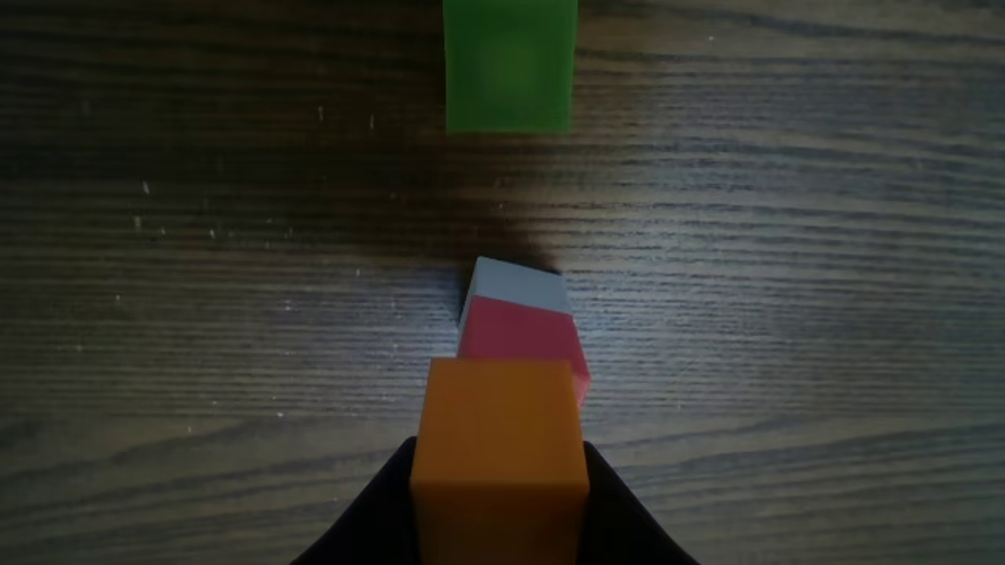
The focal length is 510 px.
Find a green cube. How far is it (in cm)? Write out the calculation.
Position in the image: (511, 36)
Opposite edges: (446, 65), (572, 65)
Apparent size = 572 - 446 = 126 px
True size ~ 2.6 cm
Distance = focal length * true size / apparent size = 510 * 2.6 / 126 = 10.5 cm
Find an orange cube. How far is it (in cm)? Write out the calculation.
Position in the image: (500, 484)
Opposite edges: (413, 461), (584, 461)
Apparent size = 584 - 413 = 171 px
True size ~ 2.6 cm
Distance = focal length * true size / apparent size = 510 * 2.6 / 171 = 7.8 cm
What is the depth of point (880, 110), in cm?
13.1
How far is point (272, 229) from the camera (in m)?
0.142
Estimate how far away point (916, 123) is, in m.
0.132
